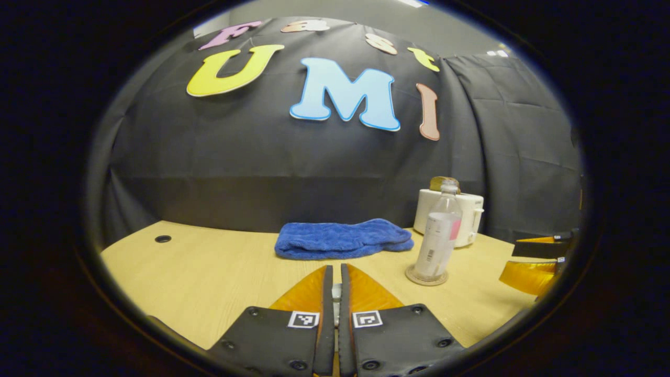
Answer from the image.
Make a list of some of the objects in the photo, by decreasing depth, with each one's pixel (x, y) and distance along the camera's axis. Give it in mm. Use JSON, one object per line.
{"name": "brown letter I", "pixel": [428, 128], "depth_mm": 552}
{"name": "blue letter M", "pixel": [323, 75], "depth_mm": 437}
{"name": "blue towel", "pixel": [296, 240], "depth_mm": 343}
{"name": "white toaster", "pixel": [471, 206], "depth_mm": 333}
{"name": "clear plastic bottle", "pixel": [443, 222], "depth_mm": 222}

